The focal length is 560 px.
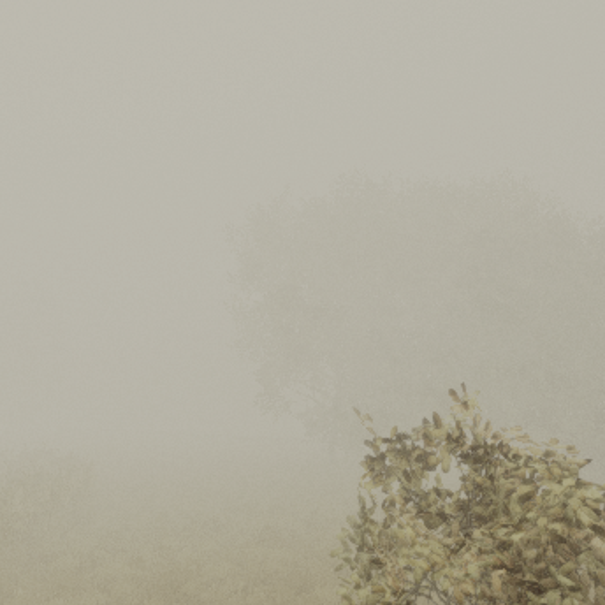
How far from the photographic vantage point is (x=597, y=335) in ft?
89.8

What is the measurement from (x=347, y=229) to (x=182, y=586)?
23.5m

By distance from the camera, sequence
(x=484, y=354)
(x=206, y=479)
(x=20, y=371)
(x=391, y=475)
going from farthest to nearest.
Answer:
1. (x=20, y=371)
2. (x=484, y=354)
3. (x=206, y=479)
4. (x=391, y=475)

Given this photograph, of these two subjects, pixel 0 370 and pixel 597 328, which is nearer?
pixel 597 328

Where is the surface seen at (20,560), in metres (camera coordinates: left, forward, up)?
(6.28, 14.02, -5.68)

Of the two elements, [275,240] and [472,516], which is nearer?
[472,516]

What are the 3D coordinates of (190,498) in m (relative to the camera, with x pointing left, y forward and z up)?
(4.12, 22.94, -7.29)

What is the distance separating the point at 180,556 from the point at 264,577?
244 cm

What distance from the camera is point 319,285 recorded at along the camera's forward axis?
3407 cm

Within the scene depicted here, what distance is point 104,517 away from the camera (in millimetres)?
19028

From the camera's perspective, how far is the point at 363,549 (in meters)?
6.93

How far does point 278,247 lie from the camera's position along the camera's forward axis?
3265 centimetres

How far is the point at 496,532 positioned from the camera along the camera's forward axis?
549cm

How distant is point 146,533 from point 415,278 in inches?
795

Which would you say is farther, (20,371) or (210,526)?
(20,371)

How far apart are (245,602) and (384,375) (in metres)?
21.2

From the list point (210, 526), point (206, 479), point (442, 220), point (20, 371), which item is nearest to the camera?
point (210, 526)
